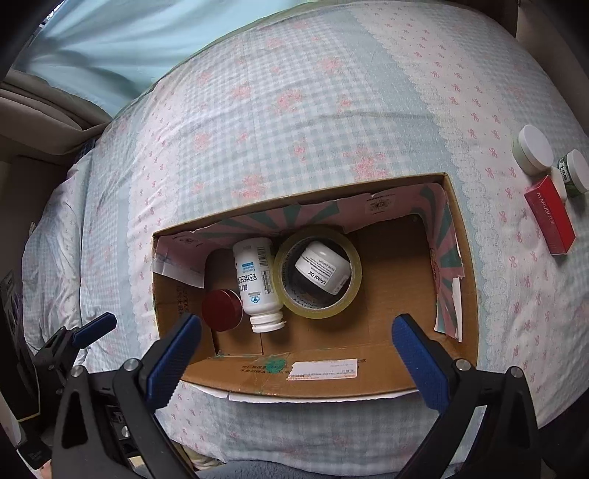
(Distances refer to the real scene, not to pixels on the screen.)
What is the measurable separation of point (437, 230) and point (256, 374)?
0.234 meters

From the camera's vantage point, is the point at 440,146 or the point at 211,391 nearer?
the point at 211,391

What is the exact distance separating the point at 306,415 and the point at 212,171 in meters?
0.393

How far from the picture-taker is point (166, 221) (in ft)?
1.173

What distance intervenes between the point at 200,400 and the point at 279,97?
1.739 ft

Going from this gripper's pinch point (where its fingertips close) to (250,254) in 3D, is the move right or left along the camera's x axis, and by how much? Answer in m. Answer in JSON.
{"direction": "left", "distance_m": 0.050}

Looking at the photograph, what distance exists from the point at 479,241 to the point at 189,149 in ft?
1.596

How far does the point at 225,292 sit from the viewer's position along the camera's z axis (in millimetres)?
259

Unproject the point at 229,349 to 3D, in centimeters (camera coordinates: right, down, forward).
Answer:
(-9.3, 13.9, 29.4)

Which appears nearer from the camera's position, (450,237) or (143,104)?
(450,237)

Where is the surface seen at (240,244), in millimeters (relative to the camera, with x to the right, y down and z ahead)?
(-61, -9, 253)

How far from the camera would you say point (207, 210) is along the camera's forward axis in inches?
13.00

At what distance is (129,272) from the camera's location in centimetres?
39.1

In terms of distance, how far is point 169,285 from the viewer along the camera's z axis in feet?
0.813

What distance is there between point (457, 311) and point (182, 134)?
51.4 centimetres

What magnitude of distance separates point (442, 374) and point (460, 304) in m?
0.115

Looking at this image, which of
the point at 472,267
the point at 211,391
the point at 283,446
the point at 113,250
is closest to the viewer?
the point at 472,267

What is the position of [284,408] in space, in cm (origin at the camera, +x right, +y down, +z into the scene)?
(-1.4, 21.6, 26.0)

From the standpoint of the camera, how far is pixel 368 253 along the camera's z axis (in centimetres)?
25.0

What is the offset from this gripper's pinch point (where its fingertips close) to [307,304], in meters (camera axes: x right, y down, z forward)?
(0.012, 0.019, 0.109)

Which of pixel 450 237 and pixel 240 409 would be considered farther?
pixel 240 409

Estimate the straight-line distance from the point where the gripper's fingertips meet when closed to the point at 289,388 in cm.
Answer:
9.8

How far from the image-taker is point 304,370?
203 mm

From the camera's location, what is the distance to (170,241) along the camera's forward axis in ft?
0.815

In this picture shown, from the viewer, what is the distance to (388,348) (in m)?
0.208

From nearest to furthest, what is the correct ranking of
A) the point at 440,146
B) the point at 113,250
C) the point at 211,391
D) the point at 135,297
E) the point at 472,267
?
the point at 472,267, the point at 211,391, the point at 440,146, the point at 135,297, the point at 113,250

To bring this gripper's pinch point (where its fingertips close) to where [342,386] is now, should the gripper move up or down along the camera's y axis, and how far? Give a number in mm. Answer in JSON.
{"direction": "down", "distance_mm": 77}
